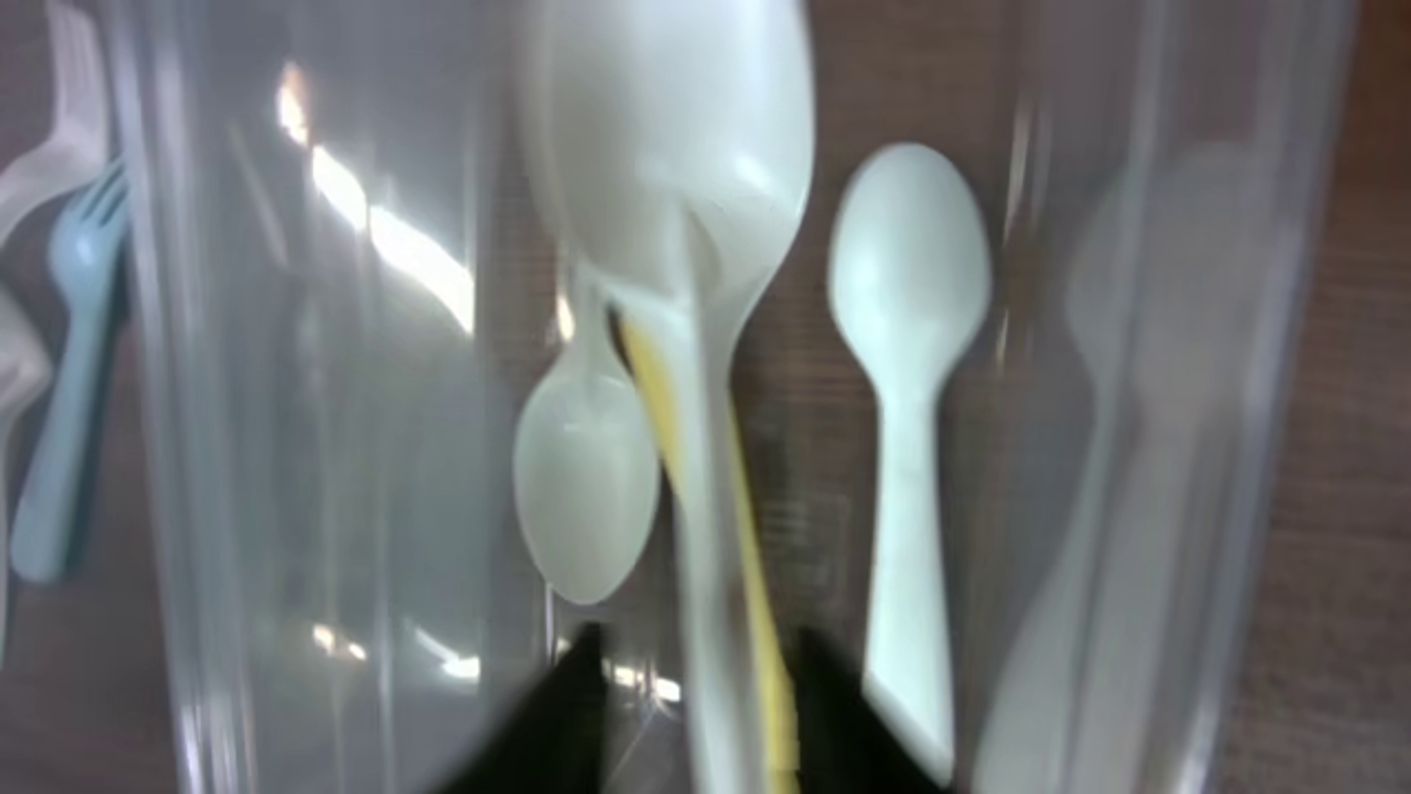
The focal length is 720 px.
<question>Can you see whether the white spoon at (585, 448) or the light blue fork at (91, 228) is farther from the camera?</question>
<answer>light blue fork</answer>
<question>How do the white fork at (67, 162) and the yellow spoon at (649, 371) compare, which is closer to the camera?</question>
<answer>yellow spoon</answer>
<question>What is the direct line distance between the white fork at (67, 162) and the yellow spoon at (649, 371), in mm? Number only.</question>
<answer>210</answer>
